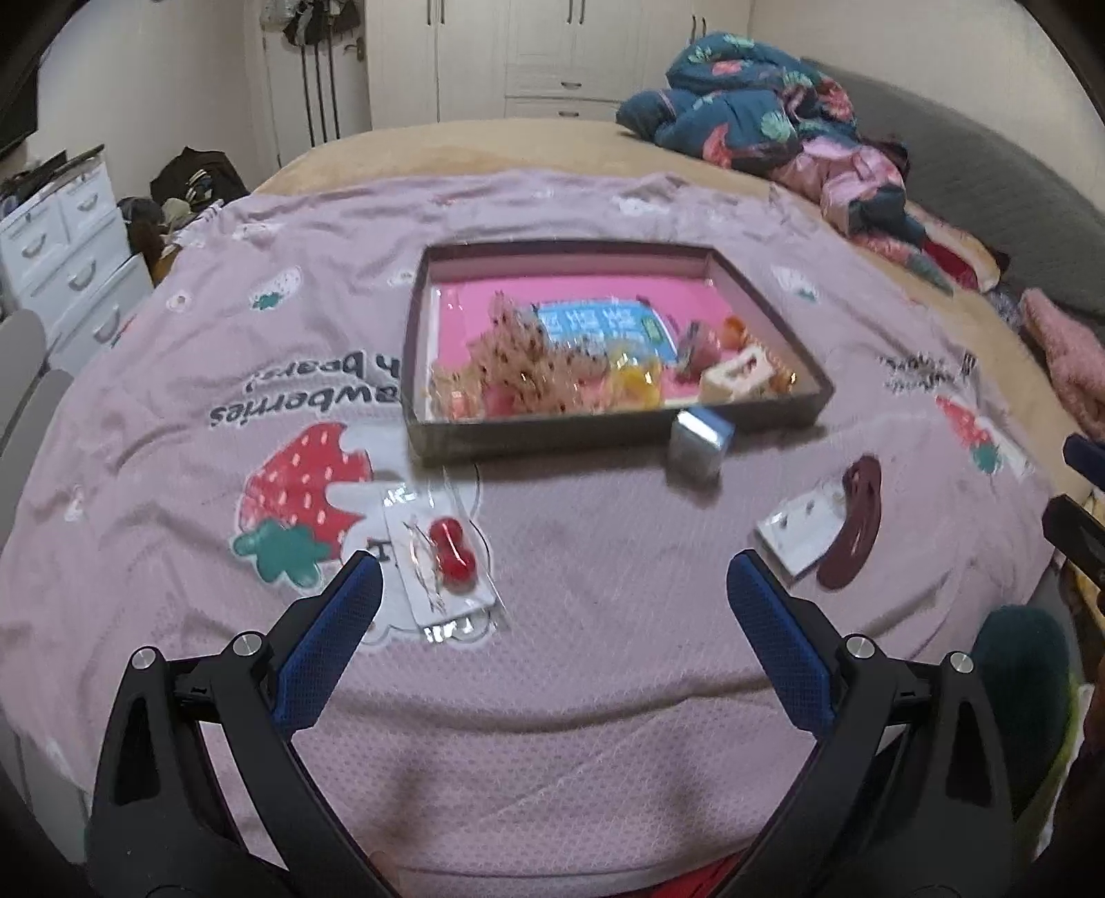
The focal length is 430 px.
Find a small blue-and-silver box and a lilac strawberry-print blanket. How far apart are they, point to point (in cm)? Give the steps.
Small blue-and-silver box: pixel (697, 442), depth ≈ 23.0 cm
Lilac strawberry-print blanket: pixel (587, 622), depth ≈ 18.7 cm
Offset in the image plane ≈ 10.7 cm
Depth offset = 23.0 - 18.7 = 4.3 cm
Straight-line distance = sqrt(offset in the image plane^2 + depth offset^2) = sqrt(10.7^2 + 4.3^2) = 11.5 cm
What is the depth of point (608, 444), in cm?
25.8
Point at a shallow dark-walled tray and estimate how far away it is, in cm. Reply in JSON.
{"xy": [602, 432], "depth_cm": 24.7}
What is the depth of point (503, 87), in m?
1.836
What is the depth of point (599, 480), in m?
0.245
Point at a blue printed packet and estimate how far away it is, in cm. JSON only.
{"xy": [597, 325], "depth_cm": 34.3}
